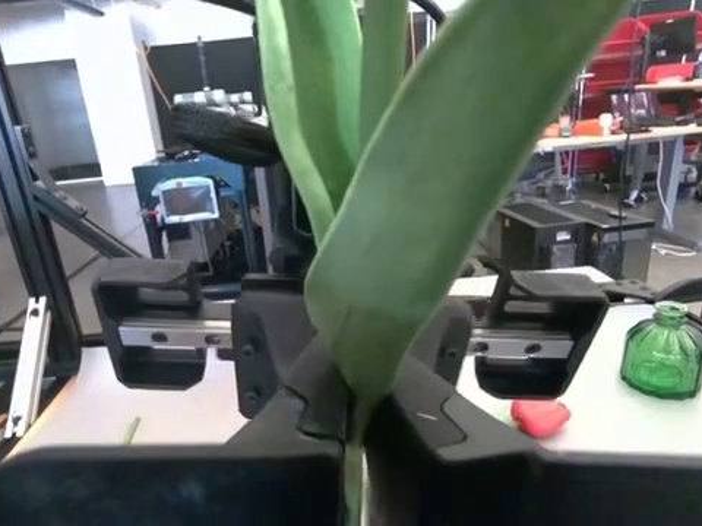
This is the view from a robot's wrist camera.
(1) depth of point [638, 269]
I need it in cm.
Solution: 220.9 cm
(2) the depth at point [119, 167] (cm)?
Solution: 405.4 cm
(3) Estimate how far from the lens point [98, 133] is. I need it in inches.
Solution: 155.1 in
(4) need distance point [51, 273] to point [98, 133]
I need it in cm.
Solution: 406.1 cm
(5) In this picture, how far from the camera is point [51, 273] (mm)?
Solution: 514 mm
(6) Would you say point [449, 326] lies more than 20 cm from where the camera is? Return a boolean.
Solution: False
